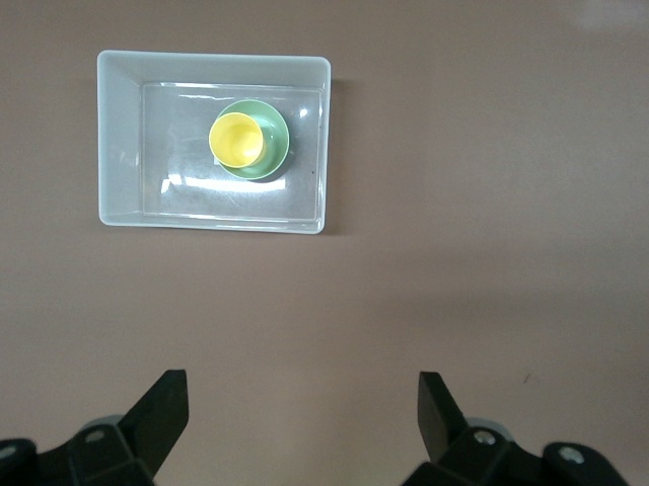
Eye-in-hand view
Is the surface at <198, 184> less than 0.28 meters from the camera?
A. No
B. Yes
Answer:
A.
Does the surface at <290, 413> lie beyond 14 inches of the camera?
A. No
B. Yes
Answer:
B.
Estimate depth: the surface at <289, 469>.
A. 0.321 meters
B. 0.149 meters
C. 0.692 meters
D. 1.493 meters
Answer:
C.
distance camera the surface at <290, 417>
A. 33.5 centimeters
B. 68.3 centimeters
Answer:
B.
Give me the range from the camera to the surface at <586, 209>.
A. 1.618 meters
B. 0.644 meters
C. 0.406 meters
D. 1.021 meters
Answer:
B.
